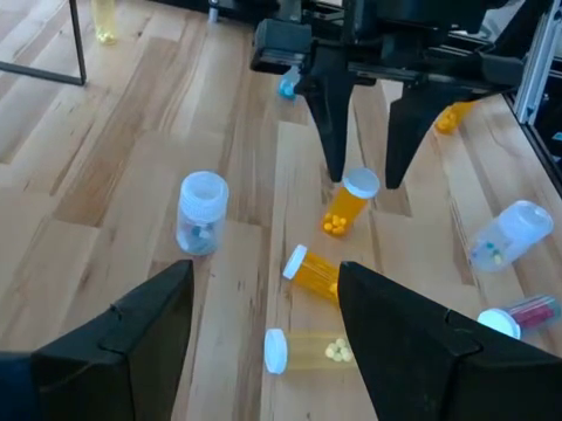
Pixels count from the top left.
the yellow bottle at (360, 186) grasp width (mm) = 23
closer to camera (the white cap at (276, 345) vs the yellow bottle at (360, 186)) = white cap
